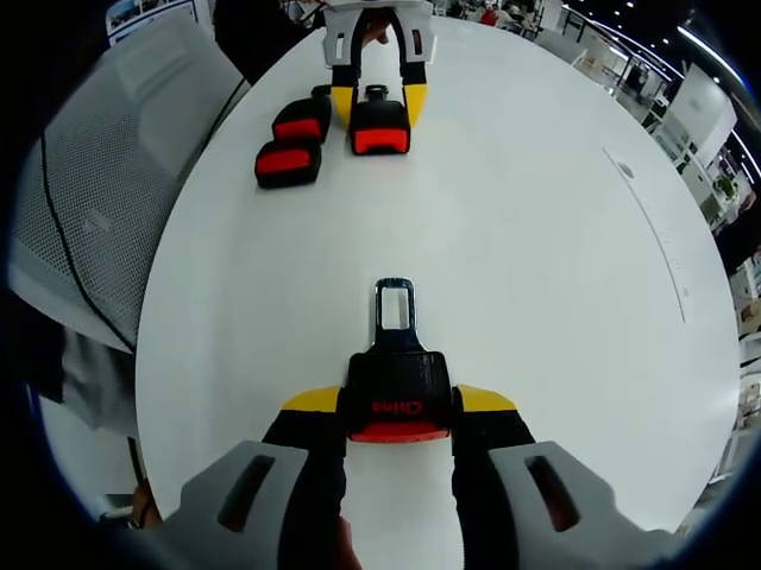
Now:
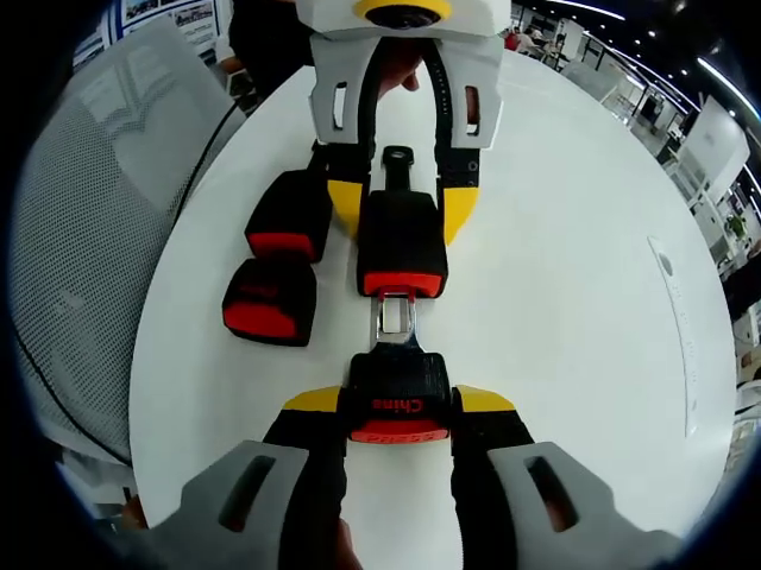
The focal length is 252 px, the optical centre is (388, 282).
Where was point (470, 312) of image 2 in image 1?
[427, 166]
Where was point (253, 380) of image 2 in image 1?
[267, 215]
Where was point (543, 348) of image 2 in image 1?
[492, 190]
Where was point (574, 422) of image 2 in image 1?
[539, 247]
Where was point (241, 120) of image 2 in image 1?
[248, 88]
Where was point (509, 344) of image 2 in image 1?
[461, 184]
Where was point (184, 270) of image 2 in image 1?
[212, 173]
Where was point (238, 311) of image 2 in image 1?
[264, 161]
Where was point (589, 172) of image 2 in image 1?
[538, 104]
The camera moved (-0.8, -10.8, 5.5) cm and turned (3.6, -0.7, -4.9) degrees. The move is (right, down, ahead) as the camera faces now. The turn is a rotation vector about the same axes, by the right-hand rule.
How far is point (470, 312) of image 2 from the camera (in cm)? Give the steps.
Match in image 1: (427, 166)
Lens distortion: too large to triangulate
Depth ≈ 15.8 cm
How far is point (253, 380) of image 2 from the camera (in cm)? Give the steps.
Match in image 1: (267, 215)
Lens distortion: too large to triangulate
Depth ≈ 12.7 cm
